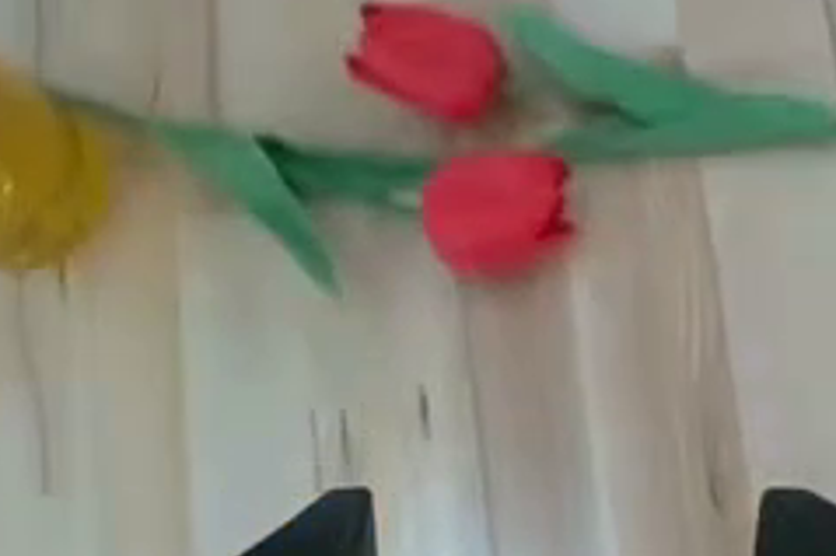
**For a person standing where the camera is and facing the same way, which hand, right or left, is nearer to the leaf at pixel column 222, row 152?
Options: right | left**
left

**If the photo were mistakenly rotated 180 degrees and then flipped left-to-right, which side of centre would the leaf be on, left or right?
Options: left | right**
left

